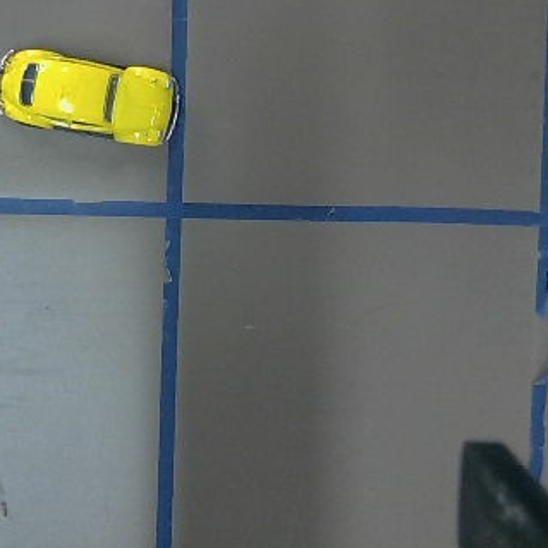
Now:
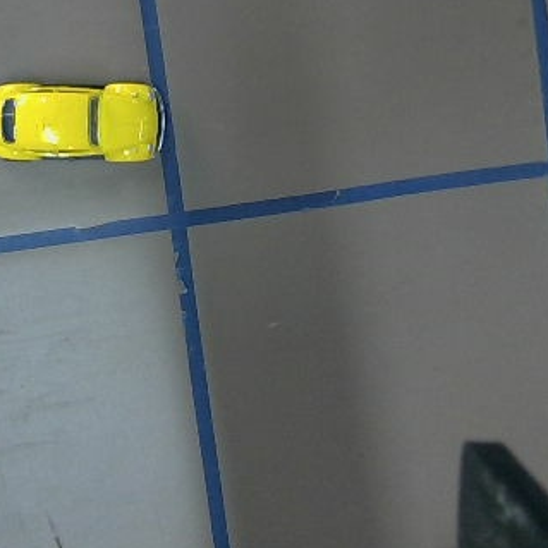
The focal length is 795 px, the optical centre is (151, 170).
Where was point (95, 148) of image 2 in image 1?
[107, 125]
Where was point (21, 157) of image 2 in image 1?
[34, 122]
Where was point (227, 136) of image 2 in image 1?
[235, 136]
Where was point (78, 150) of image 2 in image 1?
[90, 124]
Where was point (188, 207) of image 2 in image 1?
[186, 198]
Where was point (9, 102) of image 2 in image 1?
[32, 66]
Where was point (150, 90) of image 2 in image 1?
[169, 78]
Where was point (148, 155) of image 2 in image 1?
[157, 141]
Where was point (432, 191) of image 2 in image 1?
[422, 222]
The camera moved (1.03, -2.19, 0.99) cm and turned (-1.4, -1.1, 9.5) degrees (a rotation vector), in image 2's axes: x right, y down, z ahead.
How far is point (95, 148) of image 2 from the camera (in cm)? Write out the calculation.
In image 1: (107, 125)
Lens distortion: small
With the camera's turn undone = (107, 125) rotated by (1.4, 1.1, -9.5) degrees = (114, 112)
Shift in y = 112 - 148 = -36 px
Pixels from centre = 112 - 170 = -58 px
Depth = (focal length × move down - pixels from centre × move ahead) / shift = (795 × (-2.19) - (-58) × 0.99) / (-36) = (-1741.05 - (-57.42)) / (-36) = -1683.63 / (-36) = 46.8 cm
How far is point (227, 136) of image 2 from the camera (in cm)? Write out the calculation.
In image 1: (235, 136)
Lens distortion: small
With the camera's turn undone = (235, 136) rotated by (1.4, 1.1, -9.5) degrees = (242, 102)
Shift in y = 102 - 136 = -34 px
Pixels from centre = 102 - 170 = -68 px
Depth = (focal length × move down - pixels from centre × move ahead) / shift = (795 × (-2.19) - (-68) × 0.99) / (-34) = (-1741.05 - (-67.32)) / (-34) = -1673.73 / (-34) = 49.2 cm
